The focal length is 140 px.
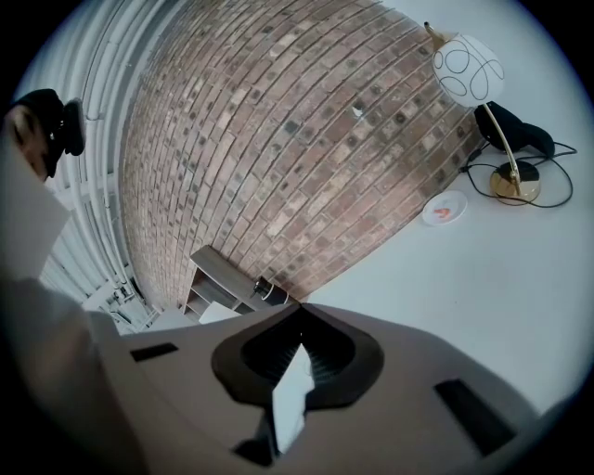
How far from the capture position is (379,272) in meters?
0.41

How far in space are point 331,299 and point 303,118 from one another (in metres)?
0.64

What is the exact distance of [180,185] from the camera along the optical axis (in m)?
0.54

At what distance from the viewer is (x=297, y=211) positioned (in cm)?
49.8

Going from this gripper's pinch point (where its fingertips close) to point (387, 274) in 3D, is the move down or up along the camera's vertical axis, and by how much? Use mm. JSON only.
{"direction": "down", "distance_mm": 67}

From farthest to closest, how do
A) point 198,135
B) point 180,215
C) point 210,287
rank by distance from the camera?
point 210,287, point 180,215, point 198,135

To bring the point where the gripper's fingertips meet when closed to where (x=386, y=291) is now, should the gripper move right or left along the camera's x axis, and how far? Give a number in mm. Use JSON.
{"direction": "right", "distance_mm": 243}

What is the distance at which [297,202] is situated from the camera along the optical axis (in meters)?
0.48

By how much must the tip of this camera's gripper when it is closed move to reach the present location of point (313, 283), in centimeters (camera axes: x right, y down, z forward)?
(6.3, 17.6, 53.1)

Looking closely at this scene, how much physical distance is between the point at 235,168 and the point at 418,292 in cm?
67.3

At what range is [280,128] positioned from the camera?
1.252 ft

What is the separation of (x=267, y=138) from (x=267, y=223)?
0.30m

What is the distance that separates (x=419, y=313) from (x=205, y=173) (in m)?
0.82

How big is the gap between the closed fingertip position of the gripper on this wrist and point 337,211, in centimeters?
40.9

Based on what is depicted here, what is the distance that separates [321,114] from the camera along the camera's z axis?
0.34 m

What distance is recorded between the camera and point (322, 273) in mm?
600

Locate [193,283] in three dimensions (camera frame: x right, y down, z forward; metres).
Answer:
(-0.609, 0.276, 0.658)

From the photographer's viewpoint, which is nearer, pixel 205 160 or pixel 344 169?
pixel 344 169

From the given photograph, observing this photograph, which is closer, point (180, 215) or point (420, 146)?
point (420, 146)

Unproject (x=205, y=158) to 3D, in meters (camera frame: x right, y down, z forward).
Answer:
(-0.386, -0.308, 0.462)

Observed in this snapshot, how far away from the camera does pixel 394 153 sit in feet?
1.16

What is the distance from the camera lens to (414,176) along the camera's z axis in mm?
366

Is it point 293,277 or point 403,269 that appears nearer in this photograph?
point 403,269

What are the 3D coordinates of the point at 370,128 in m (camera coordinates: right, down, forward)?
(0.208, -0.318, 0.337)

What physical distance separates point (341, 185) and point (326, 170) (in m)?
0.07

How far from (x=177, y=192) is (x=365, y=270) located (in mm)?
921

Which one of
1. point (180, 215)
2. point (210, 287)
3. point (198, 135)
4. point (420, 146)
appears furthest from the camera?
point (210, 287)
